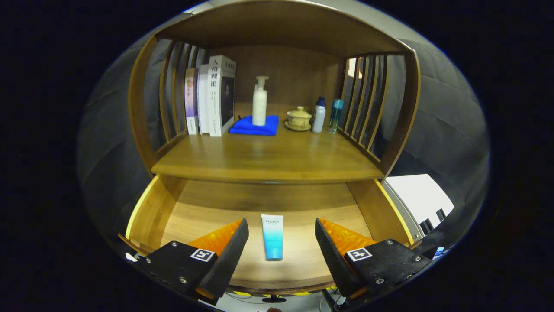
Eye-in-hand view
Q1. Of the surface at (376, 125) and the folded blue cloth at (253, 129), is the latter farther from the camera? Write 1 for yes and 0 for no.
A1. 1

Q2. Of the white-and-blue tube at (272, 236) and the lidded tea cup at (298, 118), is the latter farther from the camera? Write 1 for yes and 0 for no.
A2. 1

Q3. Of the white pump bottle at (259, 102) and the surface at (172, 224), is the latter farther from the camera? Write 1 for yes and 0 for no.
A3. 0

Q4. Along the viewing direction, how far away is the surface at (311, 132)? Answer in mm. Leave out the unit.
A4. 466

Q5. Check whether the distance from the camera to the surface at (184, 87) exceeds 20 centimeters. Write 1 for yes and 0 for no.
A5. 1

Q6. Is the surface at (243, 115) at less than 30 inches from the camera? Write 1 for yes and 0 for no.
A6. 1

